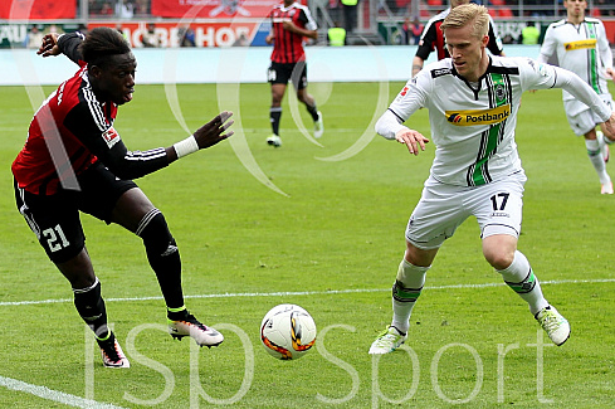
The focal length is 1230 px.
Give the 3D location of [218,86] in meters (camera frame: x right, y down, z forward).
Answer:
(-2.72, -3.60, 37.39)

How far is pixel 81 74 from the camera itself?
6683 mm

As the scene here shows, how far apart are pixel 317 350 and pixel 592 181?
9585 millimetres

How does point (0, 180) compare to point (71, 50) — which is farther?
point (0, 180)

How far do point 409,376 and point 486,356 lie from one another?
62 cm

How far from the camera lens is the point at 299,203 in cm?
1396

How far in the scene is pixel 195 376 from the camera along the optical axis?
6508mm

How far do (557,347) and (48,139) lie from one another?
312 cm

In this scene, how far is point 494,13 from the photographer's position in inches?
1757

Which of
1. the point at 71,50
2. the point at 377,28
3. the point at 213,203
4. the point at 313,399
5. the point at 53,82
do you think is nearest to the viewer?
the point at 313,399

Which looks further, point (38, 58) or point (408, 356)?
point (38, 58)

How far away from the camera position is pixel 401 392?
6.14 m

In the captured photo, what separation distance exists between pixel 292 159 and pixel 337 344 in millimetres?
11271

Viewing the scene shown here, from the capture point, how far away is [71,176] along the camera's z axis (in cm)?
678

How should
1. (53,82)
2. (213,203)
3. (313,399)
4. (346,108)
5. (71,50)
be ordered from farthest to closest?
(53,82), (346,108), (213,203), (71,50), (313,399)

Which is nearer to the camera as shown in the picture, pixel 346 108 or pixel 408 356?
pixel 408 356

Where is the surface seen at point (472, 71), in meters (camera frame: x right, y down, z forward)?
(0.91, -0.74, 6.82)

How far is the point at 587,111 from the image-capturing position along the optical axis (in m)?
14.8

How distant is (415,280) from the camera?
715 centimetres

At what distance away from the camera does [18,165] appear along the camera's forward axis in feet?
22.4

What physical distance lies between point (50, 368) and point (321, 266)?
3648mm

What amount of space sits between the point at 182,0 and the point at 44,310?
3388 cm

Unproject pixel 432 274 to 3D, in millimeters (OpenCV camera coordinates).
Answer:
(973, 550, 9642)
